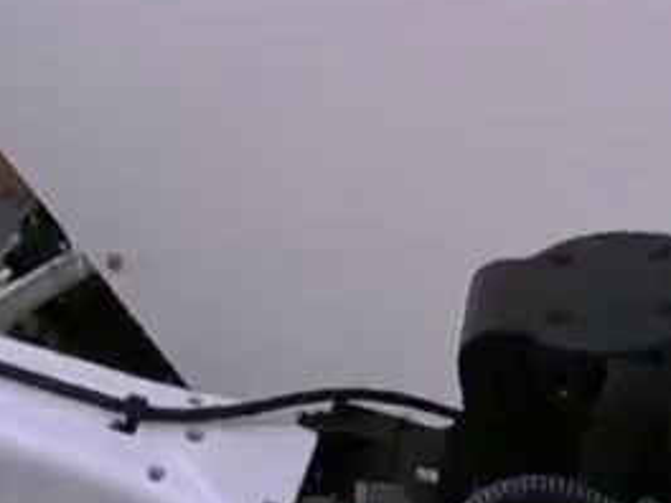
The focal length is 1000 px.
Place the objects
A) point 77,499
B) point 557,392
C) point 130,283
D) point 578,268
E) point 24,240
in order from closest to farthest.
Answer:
point 557,392 → point 578,268 → point 77,499 → point 130,283 → point 24,240

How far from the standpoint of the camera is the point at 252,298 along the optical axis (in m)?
0.885

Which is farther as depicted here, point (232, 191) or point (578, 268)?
point (232, 191)

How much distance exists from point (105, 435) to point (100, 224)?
0.575 m

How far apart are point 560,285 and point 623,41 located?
55.7 centimetres

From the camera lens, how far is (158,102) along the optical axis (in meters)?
0.815

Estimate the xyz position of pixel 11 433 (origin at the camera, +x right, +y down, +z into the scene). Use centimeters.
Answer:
(-9.9, 5.5, 30.9)

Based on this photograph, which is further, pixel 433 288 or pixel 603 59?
pixel 433 288

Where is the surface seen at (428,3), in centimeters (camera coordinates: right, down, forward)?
(7.2, -19.3, 76.5)

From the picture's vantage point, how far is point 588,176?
0.817 meters

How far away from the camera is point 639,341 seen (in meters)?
0.237

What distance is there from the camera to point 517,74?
2.574 ft

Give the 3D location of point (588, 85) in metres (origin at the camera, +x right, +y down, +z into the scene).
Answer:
(0.201, -0.133, 0.784)

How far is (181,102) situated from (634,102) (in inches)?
14.39

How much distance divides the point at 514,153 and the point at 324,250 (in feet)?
0.594

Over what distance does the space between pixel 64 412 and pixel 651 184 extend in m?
0.614

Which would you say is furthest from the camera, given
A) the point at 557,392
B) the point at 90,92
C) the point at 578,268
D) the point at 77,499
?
the point at 90,92

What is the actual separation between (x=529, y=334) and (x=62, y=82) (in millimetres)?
647

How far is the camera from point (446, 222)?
0.841 metres

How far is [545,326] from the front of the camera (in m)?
0.251

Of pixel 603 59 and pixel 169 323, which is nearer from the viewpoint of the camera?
pixel 603 59

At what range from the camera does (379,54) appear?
0.785 meters

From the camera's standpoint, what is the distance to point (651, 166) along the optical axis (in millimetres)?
809
